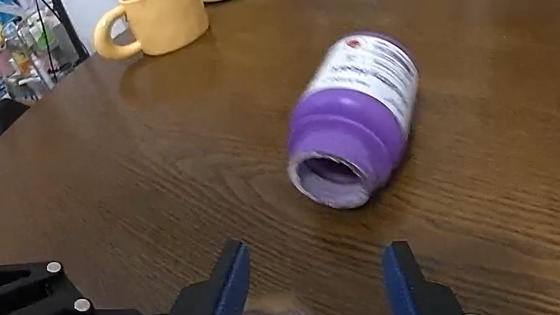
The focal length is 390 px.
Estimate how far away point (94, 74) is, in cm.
43.9
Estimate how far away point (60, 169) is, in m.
0.303
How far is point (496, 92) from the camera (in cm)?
26.9
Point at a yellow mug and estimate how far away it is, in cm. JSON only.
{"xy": [164, 11], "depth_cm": 39.4}
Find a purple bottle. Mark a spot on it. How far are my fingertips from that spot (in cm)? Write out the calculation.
Where the fingertips would meet: pixel (320, 254), depth ≈ 12.9 cm
Purple bottle: pixel (352, 117), depth ≈ 18.8 cm
Ahead = object depth - fingertip depth = 18.8 - 12.9 = 5.9 cm
Right of the fingertips ≈ 1.6 cm
Down from the fingertips ≈ -5.0 cm
Distance = sqrt(ahead^2 + right^2 + down^2) = sqrt(5.9^2 + 1.6^2 + (-5.0)^2) = 7.9 cm
